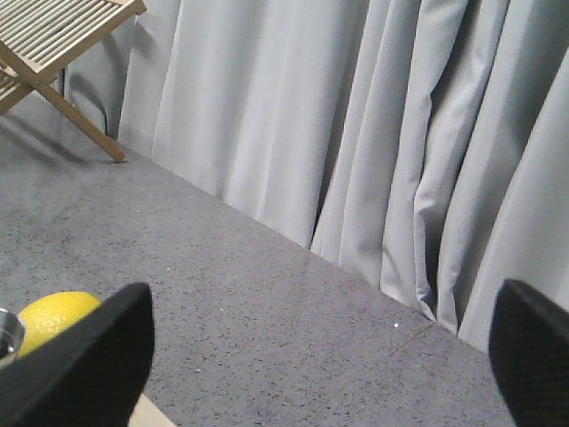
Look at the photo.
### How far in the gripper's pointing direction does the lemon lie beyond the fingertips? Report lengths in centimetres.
18.9 centimetres.

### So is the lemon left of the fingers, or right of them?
Left.

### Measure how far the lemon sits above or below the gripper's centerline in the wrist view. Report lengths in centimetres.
13.5 centimetres down.

